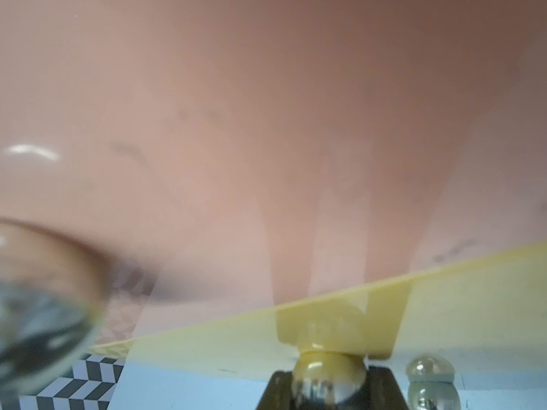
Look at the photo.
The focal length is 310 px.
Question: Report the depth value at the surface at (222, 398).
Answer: 29.8 cm

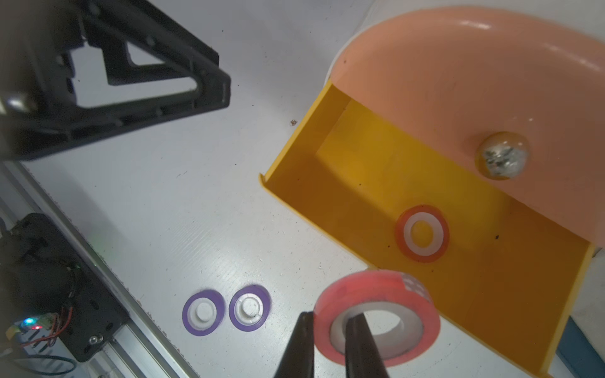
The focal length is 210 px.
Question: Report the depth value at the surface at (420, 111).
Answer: 11.9 cm

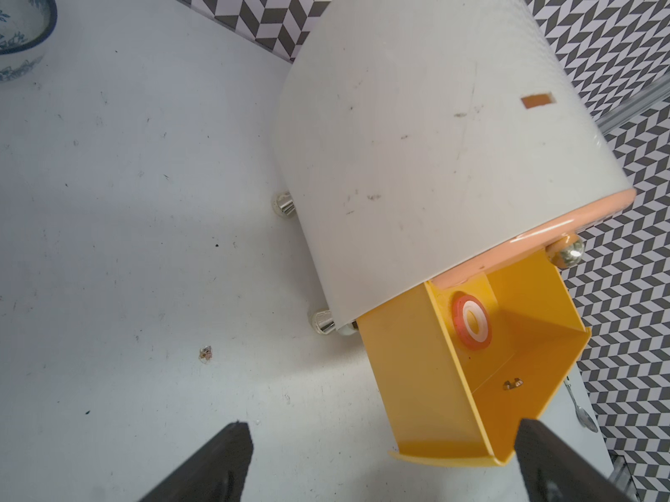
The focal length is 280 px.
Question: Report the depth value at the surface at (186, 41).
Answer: 34.0 cm

